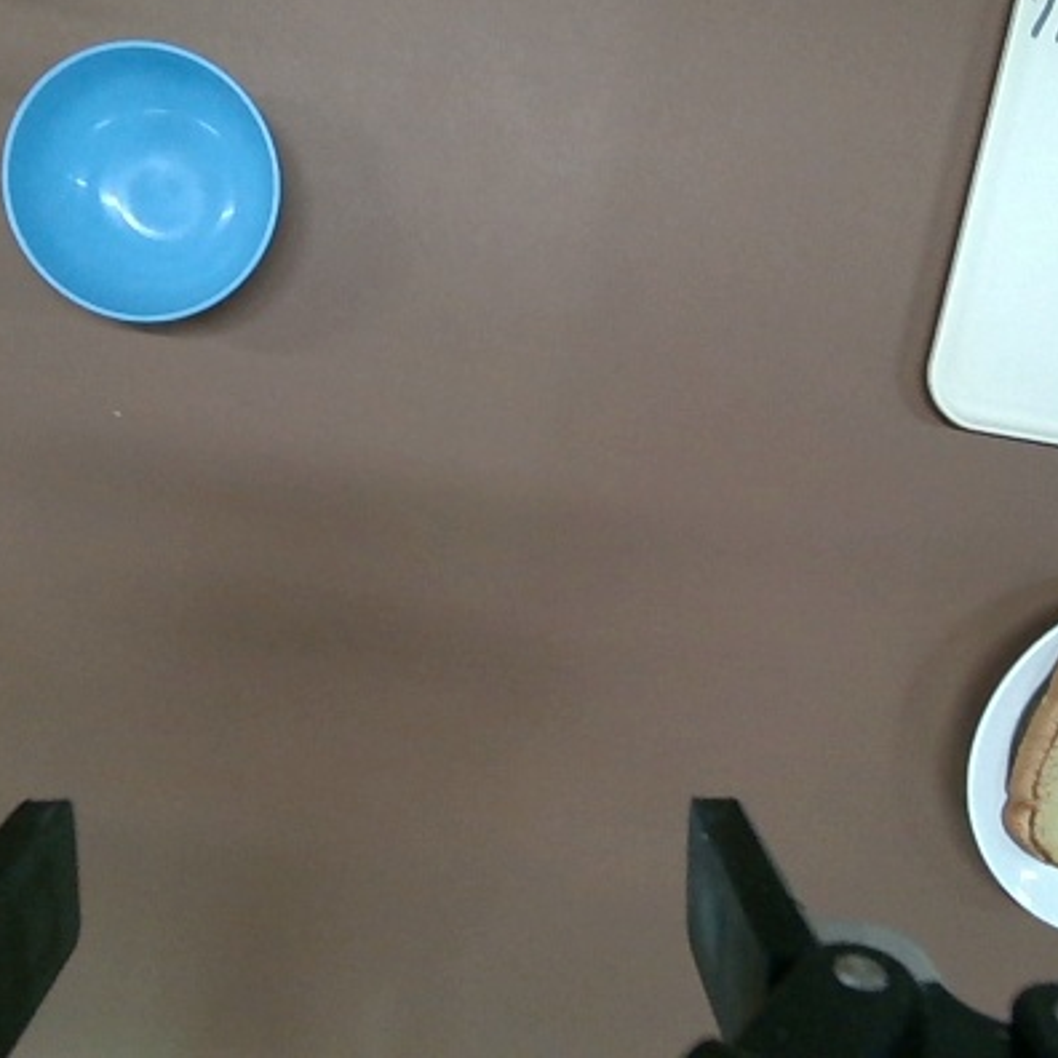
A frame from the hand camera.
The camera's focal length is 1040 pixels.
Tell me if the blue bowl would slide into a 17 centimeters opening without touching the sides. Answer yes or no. yes
